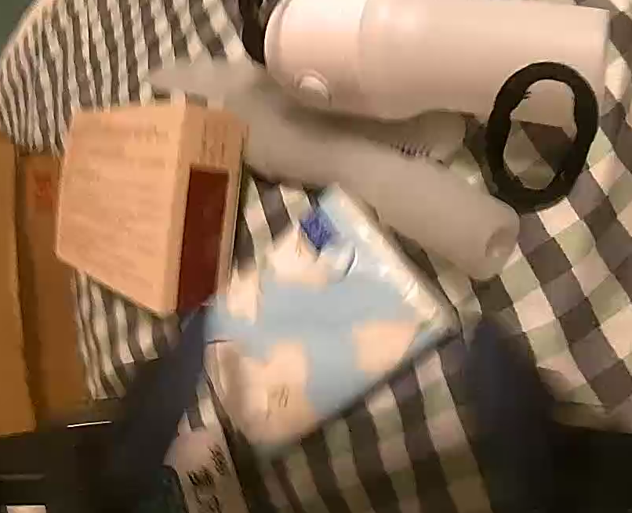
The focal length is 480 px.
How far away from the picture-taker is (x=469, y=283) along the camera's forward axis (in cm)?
12.0

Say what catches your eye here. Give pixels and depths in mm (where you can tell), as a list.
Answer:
- tan carton (144, 201): 154 mm
- white comb (379, 178): 131 mm
- light blue tissue pack (332, 326)
- white hair dryer (419, 52): 107 mm

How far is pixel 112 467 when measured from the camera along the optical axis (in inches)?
2.70

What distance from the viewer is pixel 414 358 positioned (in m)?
0.124

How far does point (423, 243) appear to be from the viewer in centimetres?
12.5

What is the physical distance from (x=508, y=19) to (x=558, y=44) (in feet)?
0.044

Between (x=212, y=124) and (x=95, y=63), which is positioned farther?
(x=95, y=63)

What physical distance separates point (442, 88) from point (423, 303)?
0.178 ft

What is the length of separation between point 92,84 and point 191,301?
16.1 centimetres

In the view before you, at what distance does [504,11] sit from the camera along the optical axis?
9.7 cm

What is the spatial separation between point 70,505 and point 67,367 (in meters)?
0.192

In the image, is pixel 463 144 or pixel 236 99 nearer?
pixel 463 144

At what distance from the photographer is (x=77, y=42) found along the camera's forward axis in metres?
0.264

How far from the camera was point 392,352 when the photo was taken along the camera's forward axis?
0.411 ft

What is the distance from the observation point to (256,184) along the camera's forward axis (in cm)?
16.9

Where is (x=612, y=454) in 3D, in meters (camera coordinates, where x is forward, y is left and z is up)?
(0.063, -0.047, -0.034)

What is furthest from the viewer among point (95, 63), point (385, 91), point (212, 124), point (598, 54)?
point (95, 63)

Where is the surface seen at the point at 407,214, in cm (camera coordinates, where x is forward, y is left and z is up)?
(12.6, -2.4, 1.1)
